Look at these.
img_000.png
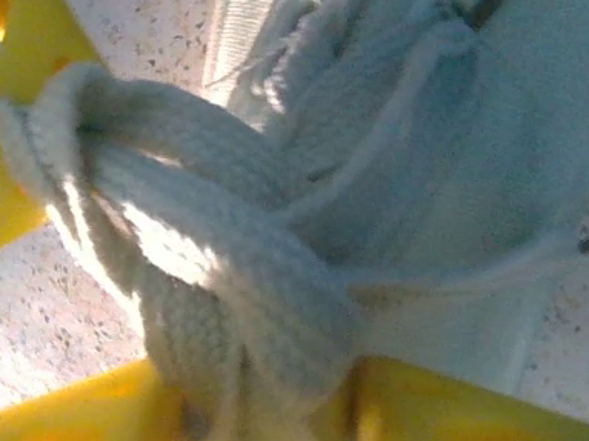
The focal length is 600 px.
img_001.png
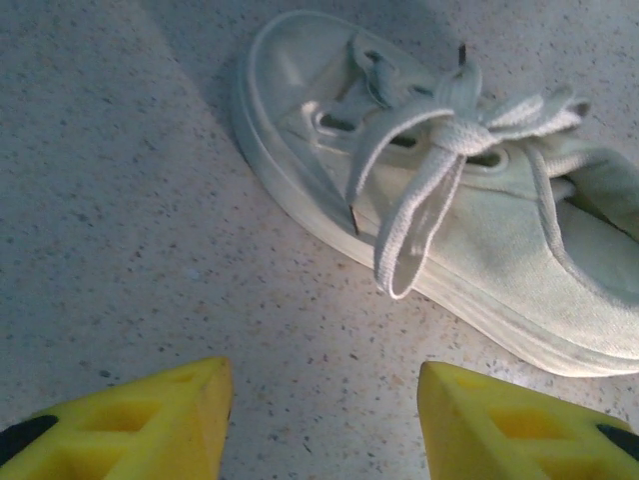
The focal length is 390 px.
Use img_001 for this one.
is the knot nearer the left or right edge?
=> right
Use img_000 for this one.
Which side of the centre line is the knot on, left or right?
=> left
